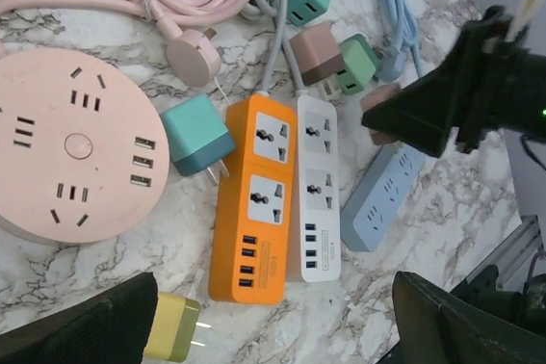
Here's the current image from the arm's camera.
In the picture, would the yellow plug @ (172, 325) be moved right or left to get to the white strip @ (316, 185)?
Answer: right
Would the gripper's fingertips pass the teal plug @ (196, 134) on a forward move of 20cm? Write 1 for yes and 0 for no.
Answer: 1
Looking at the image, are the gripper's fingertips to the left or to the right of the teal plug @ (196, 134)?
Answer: right
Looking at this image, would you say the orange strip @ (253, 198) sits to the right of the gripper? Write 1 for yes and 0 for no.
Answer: 0
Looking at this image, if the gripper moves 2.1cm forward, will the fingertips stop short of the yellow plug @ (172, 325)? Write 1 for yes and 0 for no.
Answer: 1
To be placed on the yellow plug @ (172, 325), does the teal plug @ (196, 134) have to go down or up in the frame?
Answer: down
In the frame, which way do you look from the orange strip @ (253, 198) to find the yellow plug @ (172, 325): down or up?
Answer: down
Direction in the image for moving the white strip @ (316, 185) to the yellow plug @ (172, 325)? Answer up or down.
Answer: down
